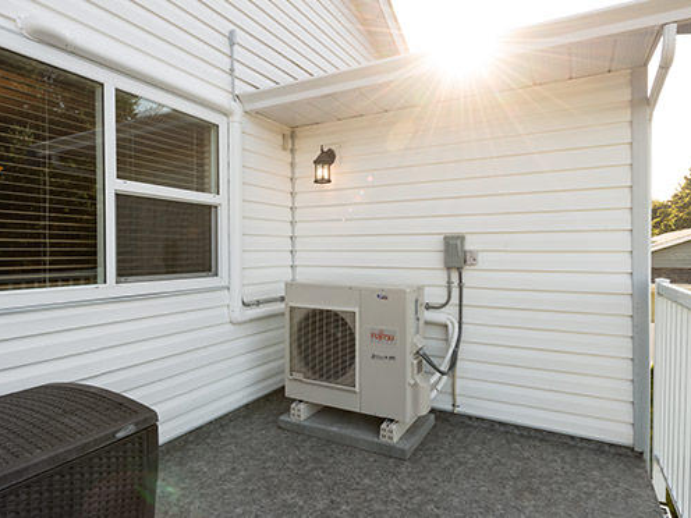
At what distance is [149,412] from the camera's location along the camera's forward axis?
1.41 metres

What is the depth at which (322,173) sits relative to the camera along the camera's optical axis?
3541mm

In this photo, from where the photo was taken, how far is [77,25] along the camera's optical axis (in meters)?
2.10

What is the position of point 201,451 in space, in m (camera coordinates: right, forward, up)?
(-0.91, 2.59, -1.21)

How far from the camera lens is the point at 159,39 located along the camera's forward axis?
2.56m

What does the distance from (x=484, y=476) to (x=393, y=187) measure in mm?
2076

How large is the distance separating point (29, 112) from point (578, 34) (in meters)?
2.75

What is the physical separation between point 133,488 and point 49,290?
3.83 feet

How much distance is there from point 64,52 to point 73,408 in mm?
1771

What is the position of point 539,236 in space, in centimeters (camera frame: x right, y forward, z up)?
(129, 296, 15)

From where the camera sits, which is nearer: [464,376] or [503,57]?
[503,57]

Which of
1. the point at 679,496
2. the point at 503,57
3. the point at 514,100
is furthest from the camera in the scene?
the point at 514,100

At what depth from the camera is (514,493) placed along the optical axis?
2.31m

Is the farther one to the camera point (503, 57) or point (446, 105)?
point (446, 105)

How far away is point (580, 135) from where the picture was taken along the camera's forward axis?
9.32ft

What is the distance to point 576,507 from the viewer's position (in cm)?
221

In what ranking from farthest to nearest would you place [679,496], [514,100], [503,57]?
[514,100], [503,57], [679,496]

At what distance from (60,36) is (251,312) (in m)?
2.09

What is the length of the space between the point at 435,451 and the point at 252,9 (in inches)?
139

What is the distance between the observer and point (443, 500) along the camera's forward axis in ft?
7.28

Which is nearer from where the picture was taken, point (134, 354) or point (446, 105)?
point (134, 354)

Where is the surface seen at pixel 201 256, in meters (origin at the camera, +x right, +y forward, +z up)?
(-1.04, 2.96, 0.01)

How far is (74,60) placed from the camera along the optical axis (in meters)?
2.09
